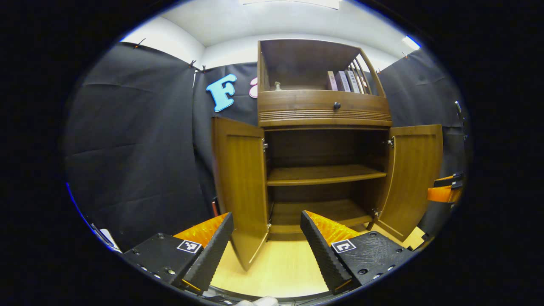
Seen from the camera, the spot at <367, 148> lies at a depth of 60.1 cm.
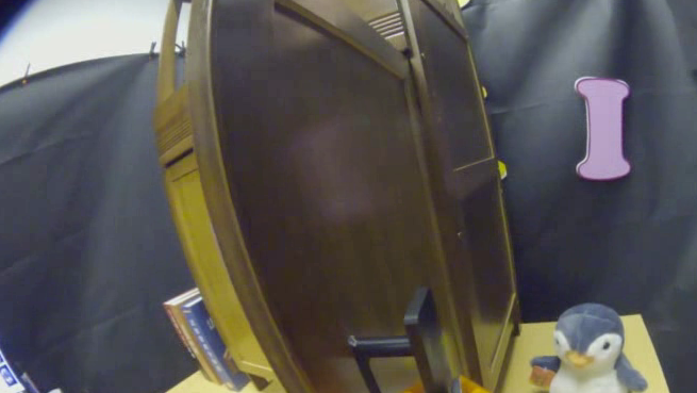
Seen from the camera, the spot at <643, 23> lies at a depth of 54.0 cm.
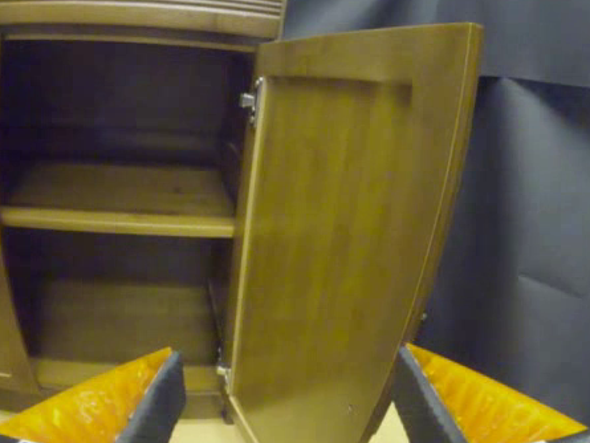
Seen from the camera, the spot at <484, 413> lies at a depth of 9.9 cm.
